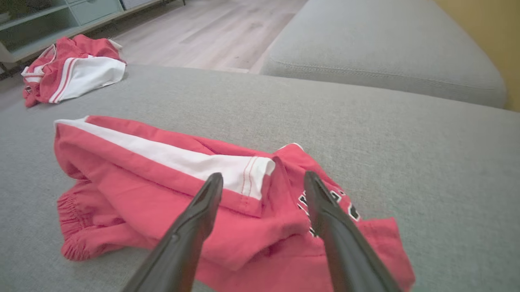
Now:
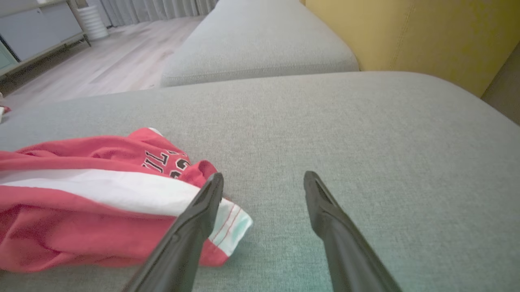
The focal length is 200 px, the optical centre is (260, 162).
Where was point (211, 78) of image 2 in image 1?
[323, 73]
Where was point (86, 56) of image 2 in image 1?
[180, 14]
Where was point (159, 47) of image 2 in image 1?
[248, 17]
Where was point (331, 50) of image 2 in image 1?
[479, 71]
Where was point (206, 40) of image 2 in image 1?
[323, 26]
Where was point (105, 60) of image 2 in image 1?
[196, 22]
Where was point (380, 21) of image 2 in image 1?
out of view
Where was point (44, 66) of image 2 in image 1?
[142, 17]
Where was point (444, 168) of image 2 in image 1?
out of view
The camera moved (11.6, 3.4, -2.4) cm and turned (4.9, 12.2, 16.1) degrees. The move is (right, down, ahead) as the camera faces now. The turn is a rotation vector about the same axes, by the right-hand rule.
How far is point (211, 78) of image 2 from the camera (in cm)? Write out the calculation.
Match in image 1: (323, 73)
Lens distortion: small
With the camera's turn undone = (323, 73) rotated by (-4.9, -12.2, -16.1) degrees = (255, 88)
Shift in x = 255 − 211 = 44 px
Pixels from centre = 255 − 260 = -5 px
Depth = (focal length × move right − pixels from centre × move ahead) ÷ shift = (200 × 11.6 − (-5) × (-2.4)) ÷ 44 = (2320 − 12) ÷ 44 = 2308 ÷ 44 = 52.5 cm
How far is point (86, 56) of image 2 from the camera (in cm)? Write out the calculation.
Match in image 1: (180, 14)
Lens distortion: too large to triangulate
Depth by eye ≈ 205.6 cm
